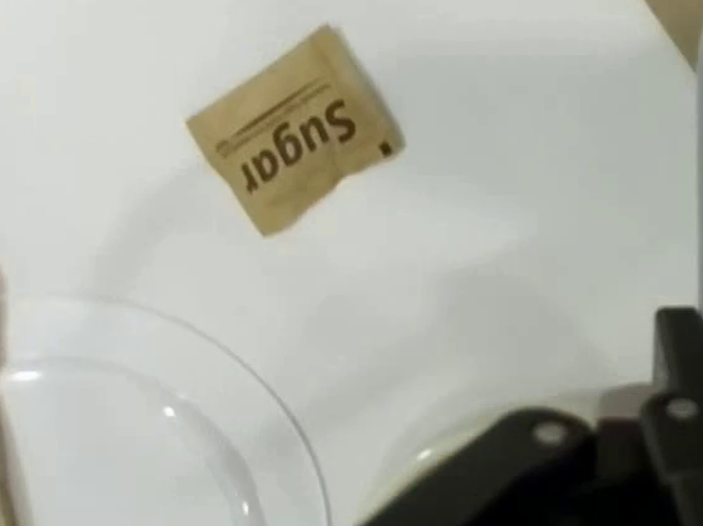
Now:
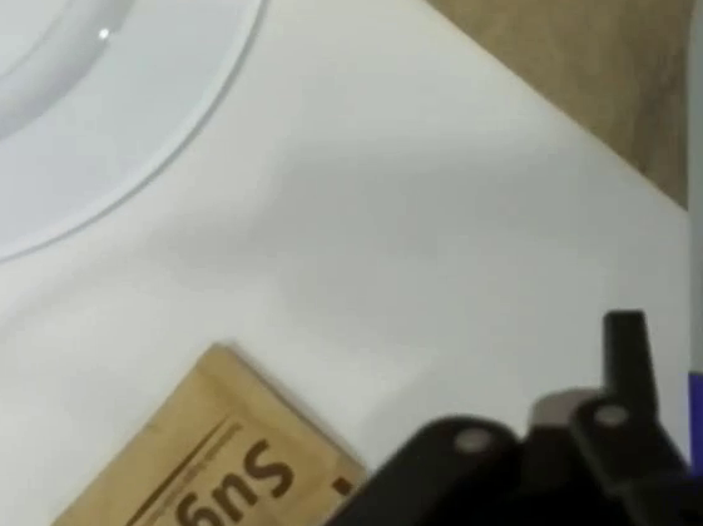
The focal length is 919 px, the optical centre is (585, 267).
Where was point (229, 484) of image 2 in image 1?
[313, 123]
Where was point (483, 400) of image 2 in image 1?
[494, 117]
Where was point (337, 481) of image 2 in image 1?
[383, 144]
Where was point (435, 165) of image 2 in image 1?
out of view
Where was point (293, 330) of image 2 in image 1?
[381, 31]
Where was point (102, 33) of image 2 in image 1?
out of view
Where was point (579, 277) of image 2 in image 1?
[582, 50]
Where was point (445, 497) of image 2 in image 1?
on the gripper
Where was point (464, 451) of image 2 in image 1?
on the gripper
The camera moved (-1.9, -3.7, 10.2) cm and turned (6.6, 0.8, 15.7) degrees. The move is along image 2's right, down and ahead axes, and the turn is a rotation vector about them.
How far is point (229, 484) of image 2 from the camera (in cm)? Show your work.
Same point in image 1: (313, 123)
Lens distortion: small
Without the rotation = (313, 123) rotated by (-6.6, -0.8, -15.7) degrees = (287, 308)
Parallax in y = 308 - 484 = -176 px
Pixels from centre = 308 - 267 = 41 px
Depth = (focal length · move down - pixels from centre · move ahead) / parallax = (919 · (-3.7) - 41 · 10.2) / (-176) = (-3400.3 - 418.2) / (-176) = -3818.5 / (-176) = 21.7 cm
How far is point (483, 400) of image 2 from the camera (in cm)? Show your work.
Same point in image 1: (494, 117)
Lens distortion: small
Without the rotation = (494, 117) rotated by (-6.6, -0.8, -15.7) degrees = (460, 254)
Parallax in y = 254 - 400 = -146 px
Pixels from centre = 254 - 267 = -13 px
Depth = (focal length · move down - pixels from centre · move ahead) / parallax = (919 · (-3.7) - (-13) · 10.2) / (-146) = (-3400.3 - (-132.6)) / (-146) = -3267.7 / (-146) = 22.4 cm
